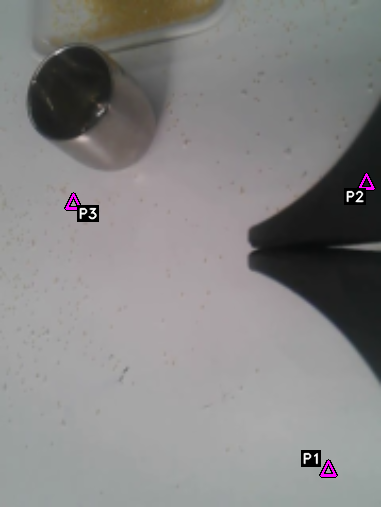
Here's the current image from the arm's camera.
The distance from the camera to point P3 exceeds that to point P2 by 27.2cm.
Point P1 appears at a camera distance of 24.2cm.
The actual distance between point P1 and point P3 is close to 26.9cm.
